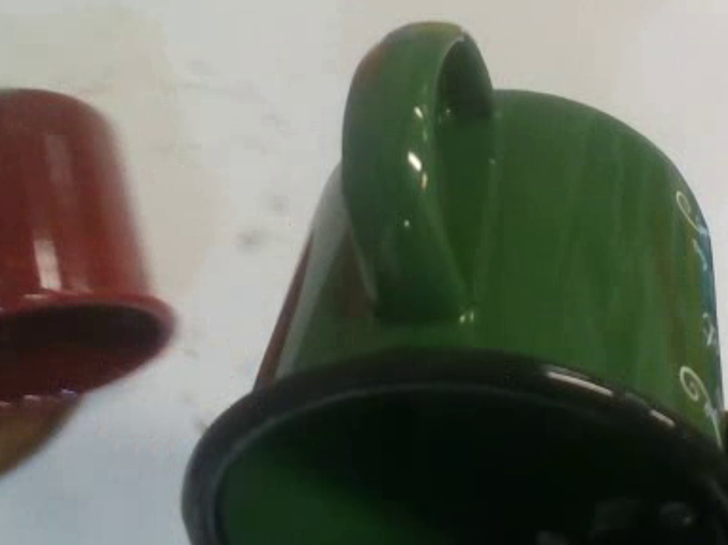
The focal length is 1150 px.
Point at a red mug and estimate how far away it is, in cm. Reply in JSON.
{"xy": [27, 255], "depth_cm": 38.5}
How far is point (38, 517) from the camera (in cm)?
48.6
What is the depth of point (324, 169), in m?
0.54
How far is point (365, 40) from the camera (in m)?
0.56
